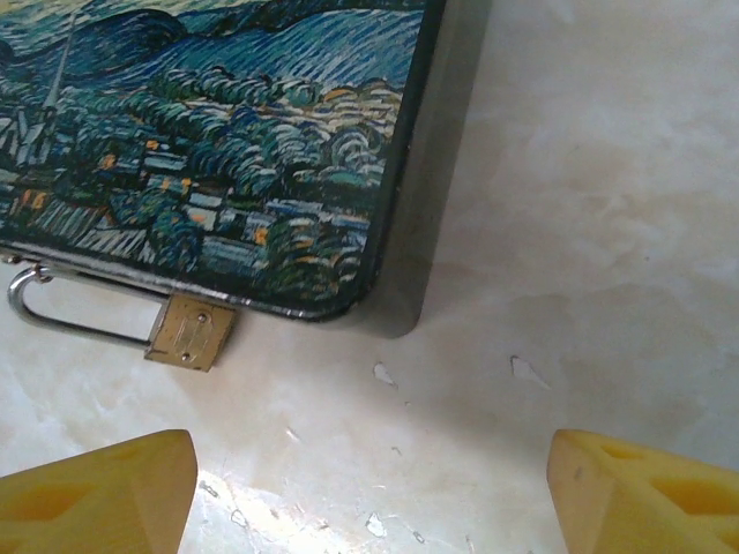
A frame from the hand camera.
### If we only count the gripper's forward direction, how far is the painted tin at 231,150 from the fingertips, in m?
~0.042 meters.

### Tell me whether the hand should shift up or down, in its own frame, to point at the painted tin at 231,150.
Up.

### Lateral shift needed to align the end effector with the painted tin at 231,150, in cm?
3.3 centimeters to the left.

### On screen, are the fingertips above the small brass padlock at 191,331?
No.

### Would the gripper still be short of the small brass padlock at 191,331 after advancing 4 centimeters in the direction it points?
Yes.

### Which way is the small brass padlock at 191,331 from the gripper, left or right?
Left.

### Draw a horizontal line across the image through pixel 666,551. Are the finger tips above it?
Yes.

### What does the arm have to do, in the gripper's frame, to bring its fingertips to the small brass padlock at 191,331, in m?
0.069 meters to the left; 0.020 meters down; 0.079 meters forward.

